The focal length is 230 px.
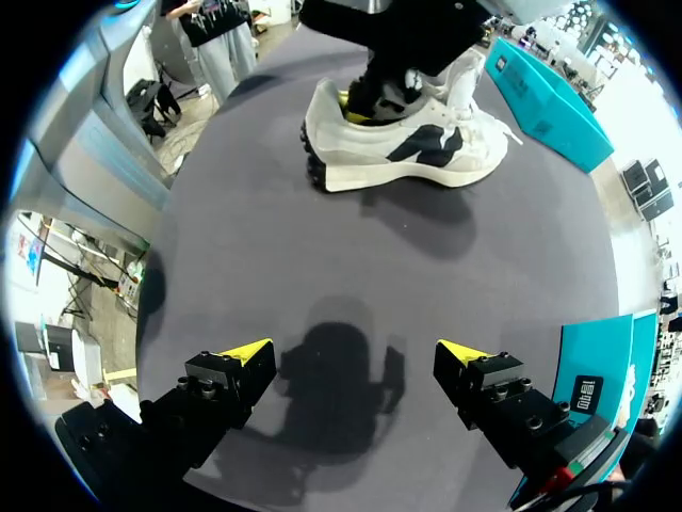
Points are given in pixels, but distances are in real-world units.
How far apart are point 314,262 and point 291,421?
180 millimetres

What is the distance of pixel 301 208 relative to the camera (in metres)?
0.254

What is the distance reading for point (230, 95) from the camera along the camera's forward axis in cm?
31.9

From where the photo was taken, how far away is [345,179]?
0.804 ft

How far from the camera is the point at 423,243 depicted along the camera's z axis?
250mm

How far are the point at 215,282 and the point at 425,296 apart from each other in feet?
0.790

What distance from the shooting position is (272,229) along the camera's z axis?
24.5 cm

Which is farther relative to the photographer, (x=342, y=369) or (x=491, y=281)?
(x=491, y=281)

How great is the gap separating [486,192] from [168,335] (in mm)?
479

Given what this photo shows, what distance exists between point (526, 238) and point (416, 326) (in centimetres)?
22.0

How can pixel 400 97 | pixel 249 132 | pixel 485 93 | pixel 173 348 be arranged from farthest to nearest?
pixel 485 93 > pixel 249 132 > pixel 173 348 > pixel 400 97

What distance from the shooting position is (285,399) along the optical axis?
0.198 m

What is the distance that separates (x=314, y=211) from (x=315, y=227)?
0.81 inches

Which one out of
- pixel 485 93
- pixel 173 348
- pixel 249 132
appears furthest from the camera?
pixel 485 93

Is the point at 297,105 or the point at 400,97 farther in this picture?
the point at 297,105

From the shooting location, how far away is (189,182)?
0.851 feet

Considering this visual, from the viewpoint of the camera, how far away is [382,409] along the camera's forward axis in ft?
0.658

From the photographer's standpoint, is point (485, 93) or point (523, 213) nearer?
point (523, 213)

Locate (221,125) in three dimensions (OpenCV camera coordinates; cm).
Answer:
(-24.1, -24.5, 29.2)

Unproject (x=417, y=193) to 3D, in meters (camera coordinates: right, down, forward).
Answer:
(0.077, -0.087, 0.267)

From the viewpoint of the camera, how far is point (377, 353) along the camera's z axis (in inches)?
8.54

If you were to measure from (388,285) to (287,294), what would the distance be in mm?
108

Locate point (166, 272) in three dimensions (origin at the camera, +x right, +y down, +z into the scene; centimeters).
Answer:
(-25.5, 1.4, 22.3)
